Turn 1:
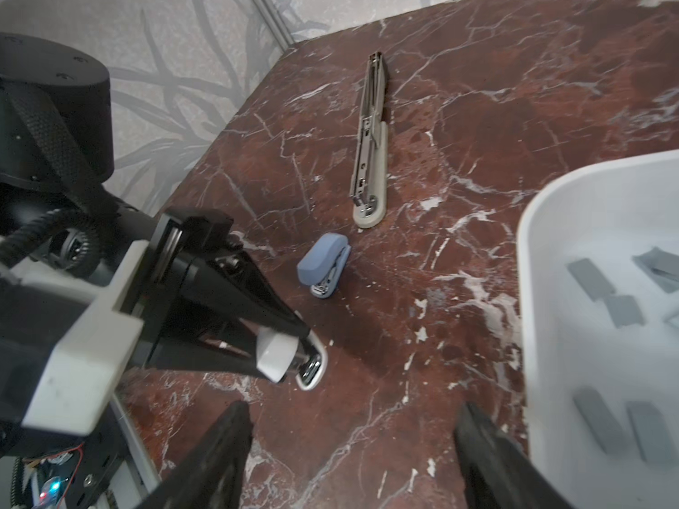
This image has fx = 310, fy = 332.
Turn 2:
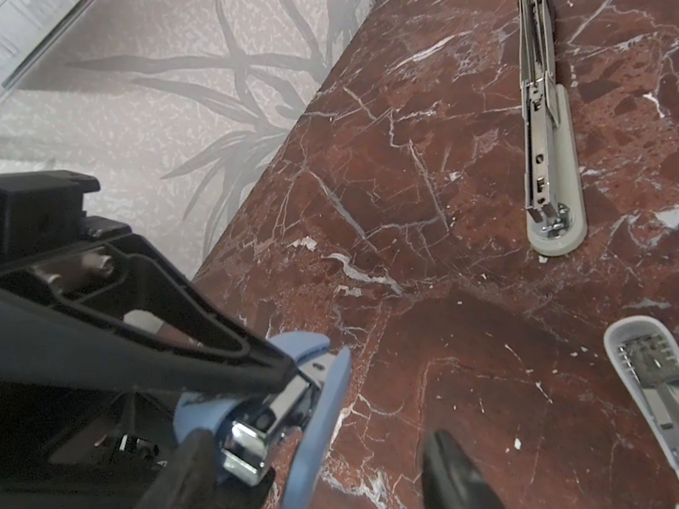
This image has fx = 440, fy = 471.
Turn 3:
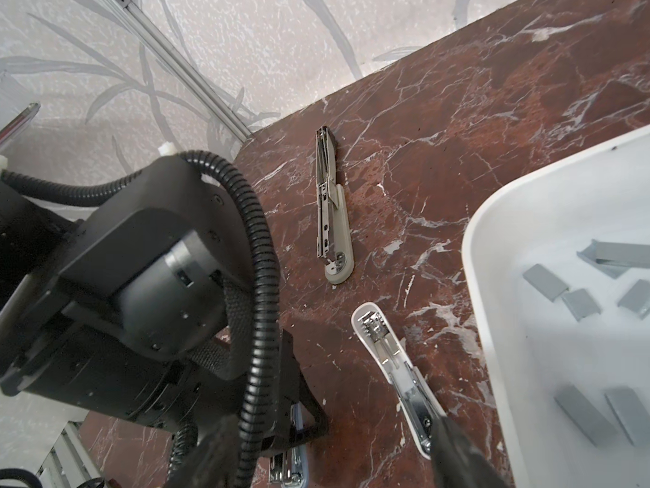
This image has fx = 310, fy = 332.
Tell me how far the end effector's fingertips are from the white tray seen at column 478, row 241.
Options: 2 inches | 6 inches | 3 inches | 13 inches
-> 6 inches
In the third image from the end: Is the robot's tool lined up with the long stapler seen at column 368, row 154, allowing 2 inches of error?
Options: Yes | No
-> Yes
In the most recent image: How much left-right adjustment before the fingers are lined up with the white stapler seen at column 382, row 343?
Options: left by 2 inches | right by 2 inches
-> right by 2 inches
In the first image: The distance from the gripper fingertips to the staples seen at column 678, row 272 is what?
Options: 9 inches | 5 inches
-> 9 inches
